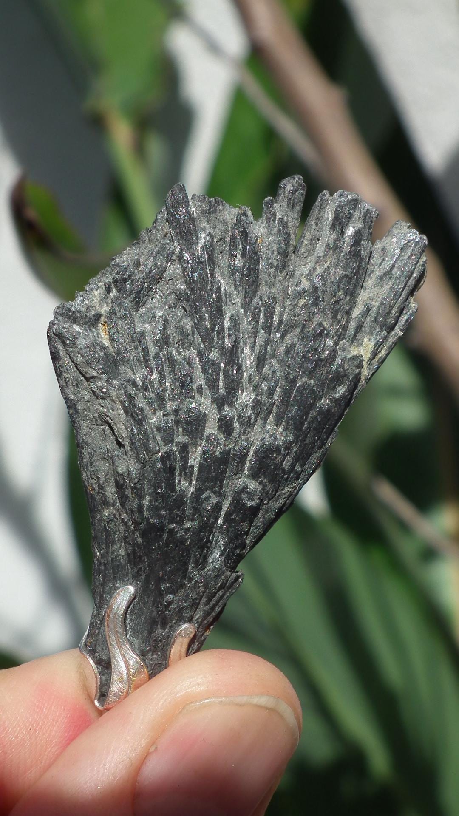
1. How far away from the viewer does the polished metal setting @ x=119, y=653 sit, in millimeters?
~126 mm
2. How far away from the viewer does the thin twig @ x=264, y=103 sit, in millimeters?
~181 mm
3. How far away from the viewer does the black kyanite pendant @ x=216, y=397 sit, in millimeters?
~124 mm
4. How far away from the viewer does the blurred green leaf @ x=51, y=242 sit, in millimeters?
~178 mm
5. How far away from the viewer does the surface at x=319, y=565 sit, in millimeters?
~200 mm
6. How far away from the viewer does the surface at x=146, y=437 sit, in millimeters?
~125 mm
